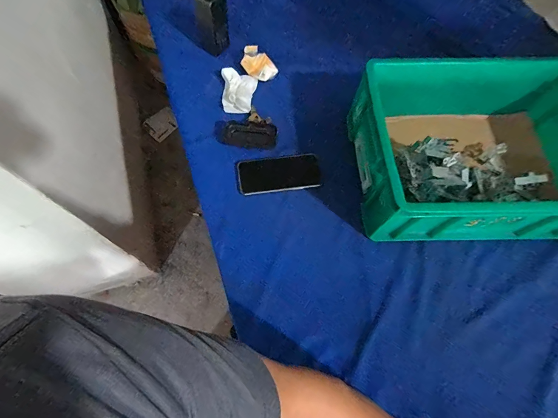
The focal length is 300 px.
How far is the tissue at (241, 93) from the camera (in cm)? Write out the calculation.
Opposite edges: (231, 67), (231, 114)
True size: about 10.6 cm
Size in pixels = 114 - 67 = 47 px
Distance = focal length * true size / size in pixels = 300 * 10.6 / 47 = 67.7 cm
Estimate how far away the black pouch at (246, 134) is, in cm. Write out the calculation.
Opposite edges: (216, 134), (277, 134)
True size: about 13.0 cm
Size in pixels = 277 - 216 = 61 px
Distance = focal length * true size / size in pixels = 300 * 13.0 / 61 = 63.9 cm
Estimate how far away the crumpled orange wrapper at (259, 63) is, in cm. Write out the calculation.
Opposite edges: (244, 48), (274, 78)
True size: about 9.9 cm
Size in pixels = sqrt((274 - 244)^2 + (78 - 48)^2) = 42 px
Distance = focal length * true size / size in pixels = 300 * 9.9 / 42 = 70.7 cm
